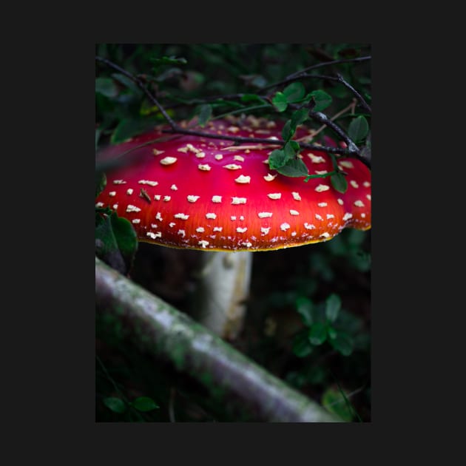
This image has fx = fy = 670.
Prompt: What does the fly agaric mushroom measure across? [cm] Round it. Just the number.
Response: 14

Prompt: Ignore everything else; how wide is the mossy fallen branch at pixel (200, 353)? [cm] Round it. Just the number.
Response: 2

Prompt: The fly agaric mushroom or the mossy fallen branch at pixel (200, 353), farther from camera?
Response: fly agaric mushroom

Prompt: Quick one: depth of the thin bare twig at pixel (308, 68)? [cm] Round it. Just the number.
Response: 37

